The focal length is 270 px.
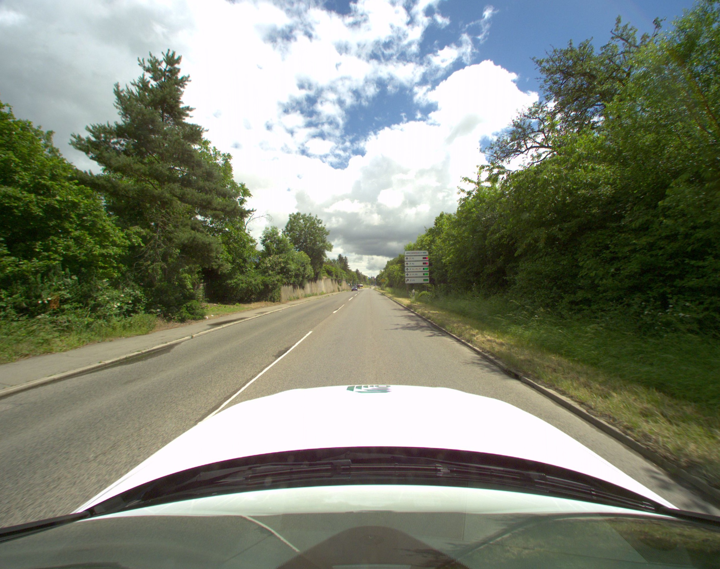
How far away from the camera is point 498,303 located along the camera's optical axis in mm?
12379

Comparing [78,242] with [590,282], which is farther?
[78,242]

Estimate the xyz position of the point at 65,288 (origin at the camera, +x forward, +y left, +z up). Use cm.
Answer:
(799, 887, -17)

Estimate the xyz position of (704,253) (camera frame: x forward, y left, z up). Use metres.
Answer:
(5.06, -6.38, 0.55)

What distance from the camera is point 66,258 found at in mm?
8492

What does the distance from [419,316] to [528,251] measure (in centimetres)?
534

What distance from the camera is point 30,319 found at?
7116 mm

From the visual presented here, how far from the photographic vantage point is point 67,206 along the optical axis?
850 cm

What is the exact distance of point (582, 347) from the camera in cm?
531

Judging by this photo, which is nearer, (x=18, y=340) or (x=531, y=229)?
(x=18, y=340)

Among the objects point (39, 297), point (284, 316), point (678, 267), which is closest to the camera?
point (678, 267)

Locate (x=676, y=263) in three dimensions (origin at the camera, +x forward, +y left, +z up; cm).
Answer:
(592, -684, 43)

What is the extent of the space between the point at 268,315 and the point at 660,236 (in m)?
15.8

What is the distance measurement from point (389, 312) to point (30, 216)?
13.5 meters

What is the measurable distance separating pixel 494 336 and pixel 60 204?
13.2 metres

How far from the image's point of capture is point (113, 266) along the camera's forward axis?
1072cm

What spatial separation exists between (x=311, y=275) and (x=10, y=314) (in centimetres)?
3183

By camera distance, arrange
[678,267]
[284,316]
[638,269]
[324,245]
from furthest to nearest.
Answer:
[324,245], [284,316], [638,269], [678,267]

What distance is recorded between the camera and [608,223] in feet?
21.9

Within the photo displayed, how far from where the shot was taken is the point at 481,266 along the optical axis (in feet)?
56.0

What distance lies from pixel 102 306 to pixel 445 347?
35.0 feet

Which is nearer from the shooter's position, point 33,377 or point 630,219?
point 33,377

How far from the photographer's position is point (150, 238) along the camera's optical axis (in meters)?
11.5
